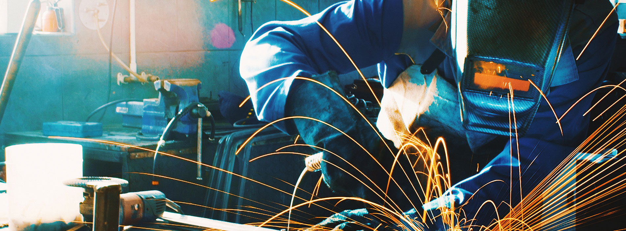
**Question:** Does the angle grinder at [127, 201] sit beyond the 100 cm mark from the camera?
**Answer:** Yes

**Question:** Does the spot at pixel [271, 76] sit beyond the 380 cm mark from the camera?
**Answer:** No

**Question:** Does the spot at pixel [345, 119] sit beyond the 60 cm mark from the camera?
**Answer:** Yes

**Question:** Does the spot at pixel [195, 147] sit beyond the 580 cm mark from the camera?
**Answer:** No

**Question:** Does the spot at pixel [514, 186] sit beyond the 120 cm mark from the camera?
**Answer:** Yes

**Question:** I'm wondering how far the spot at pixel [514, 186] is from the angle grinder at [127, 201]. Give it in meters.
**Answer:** 0.908 m

